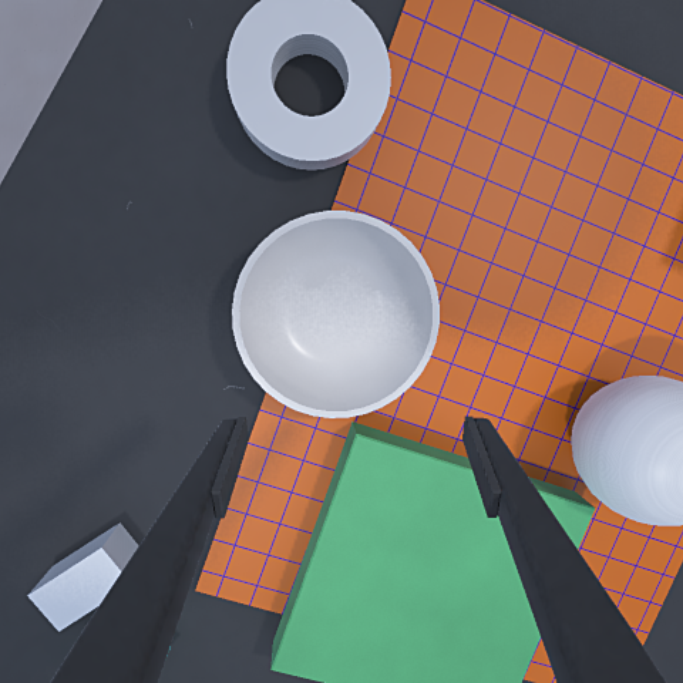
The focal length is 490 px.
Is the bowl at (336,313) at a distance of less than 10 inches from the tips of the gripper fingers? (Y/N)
Y
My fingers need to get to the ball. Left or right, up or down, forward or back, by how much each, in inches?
It's 4.8 inches to the right, 1.7 inches down and 1.8 inches forward.
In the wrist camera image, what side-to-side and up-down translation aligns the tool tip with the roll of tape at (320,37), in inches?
Roughly 0.6 inches to the left and 4.2 inches up.
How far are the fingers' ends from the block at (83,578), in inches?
approx 6.7 inches
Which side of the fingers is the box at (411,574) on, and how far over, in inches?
From here, 1.1 inches to the right.
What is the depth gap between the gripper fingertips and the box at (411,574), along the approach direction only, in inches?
Something like 2.1 inches.
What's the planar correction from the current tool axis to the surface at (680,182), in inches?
You'd go 6.4 inches to the right and 1.8 inches up.
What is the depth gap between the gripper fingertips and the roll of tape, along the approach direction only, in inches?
4.8 inches more.
